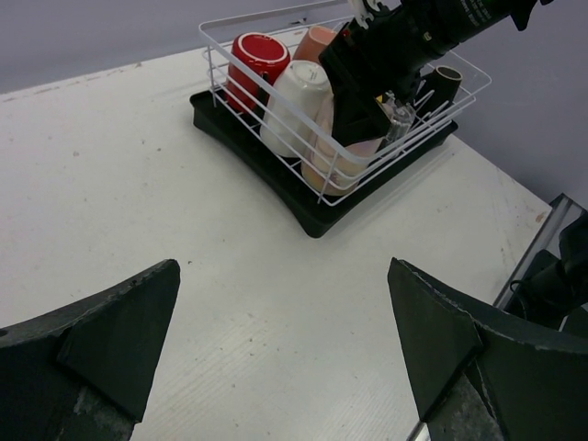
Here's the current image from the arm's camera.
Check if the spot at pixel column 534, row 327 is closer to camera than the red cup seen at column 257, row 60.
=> yes
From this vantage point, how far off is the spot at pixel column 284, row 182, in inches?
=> about 19.5 inches
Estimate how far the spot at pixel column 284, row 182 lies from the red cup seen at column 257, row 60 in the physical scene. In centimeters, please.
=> about 16.5 centimeters
